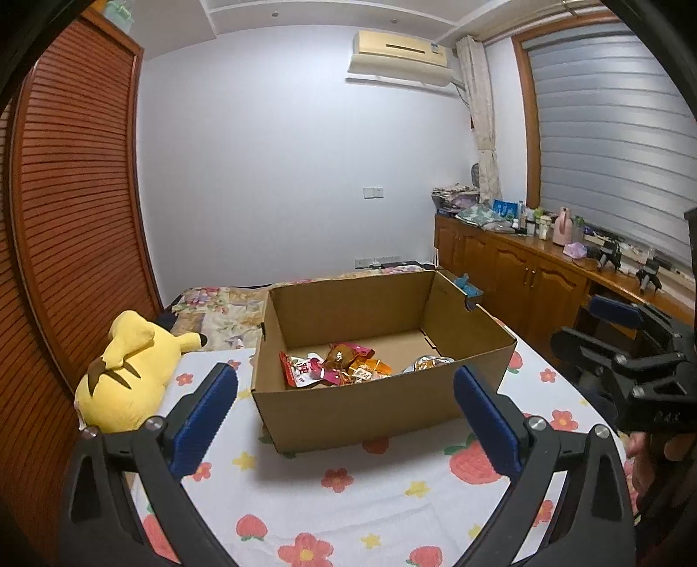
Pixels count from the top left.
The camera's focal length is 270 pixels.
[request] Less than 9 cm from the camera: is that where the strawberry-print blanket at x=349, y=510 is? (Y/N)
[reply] N.
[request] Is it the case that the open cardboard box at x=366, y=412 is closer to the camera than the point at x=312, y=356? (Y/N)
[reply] Y.
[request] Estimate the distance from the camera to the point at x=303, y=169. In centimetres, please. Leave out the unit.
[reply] 187.5
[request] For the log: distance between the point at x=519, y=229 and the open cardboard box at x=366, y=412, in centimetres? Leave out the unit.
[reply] 177.8
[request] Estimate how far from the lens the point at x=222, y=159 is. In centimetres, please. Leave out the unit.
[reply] 169.7
